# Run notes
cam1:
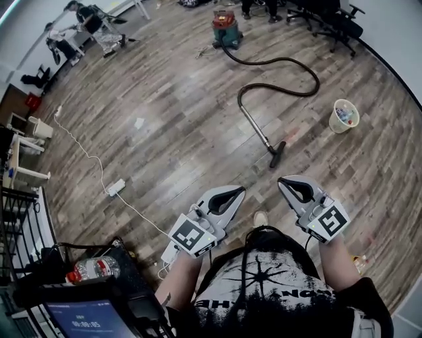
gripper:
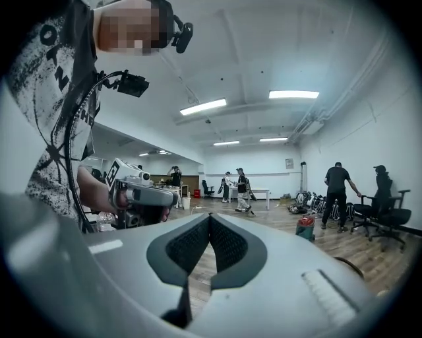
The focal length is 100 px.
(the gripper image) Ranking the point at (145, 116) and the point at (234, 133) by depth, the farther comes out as the point at (234, 133).
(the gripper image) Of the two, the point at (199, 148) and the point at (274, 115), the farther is the point at (199, 148).
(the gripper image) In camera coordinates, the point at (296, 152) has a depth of 4.4 meters.
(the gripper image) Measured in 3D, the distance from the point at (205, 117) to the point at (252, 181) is 4.0 meters.
